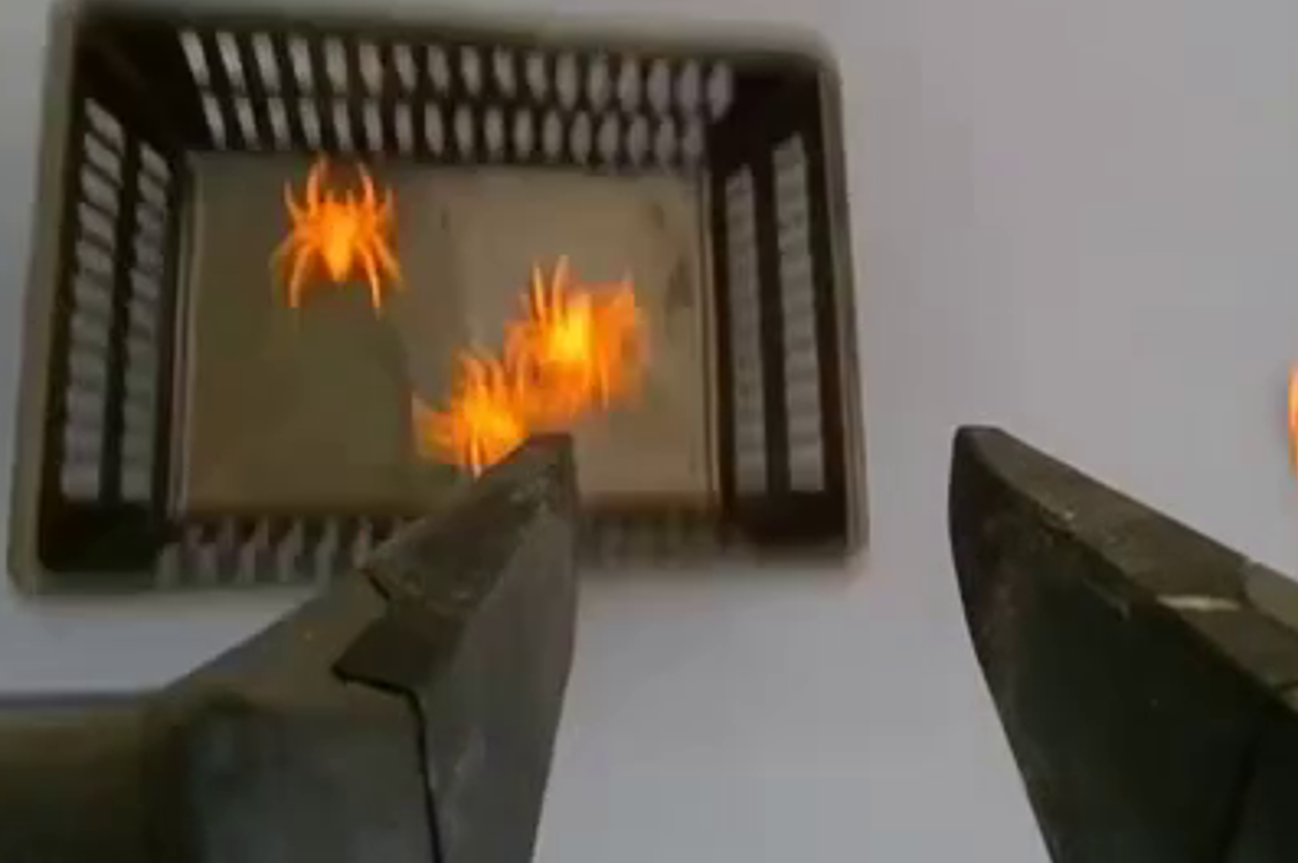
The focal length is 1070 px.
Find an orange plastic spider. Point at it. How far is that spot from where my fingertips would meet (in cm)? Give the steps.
Where the fingertips would meet: pixel (760, 502), depth ≈ 10.9 cm
Orange plastic spider: pixel (577, 338), depth ≈ 25.3 cm
Forward = object depth - fingertip depth = 25.3 - 10.9 = 14.4 cm
Right of the fingertips ≈ -3.0 cm
Down from the fingertips ≈ -1.4 cm
Total distance = √(forward² + right² + down²) = √(14.4² + (-3.0)² + (-1.4)²) = 14.8 cm
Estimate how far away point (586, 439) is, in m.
0.254
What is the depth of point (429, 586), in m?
0.072
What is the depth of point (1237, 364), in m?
0.303
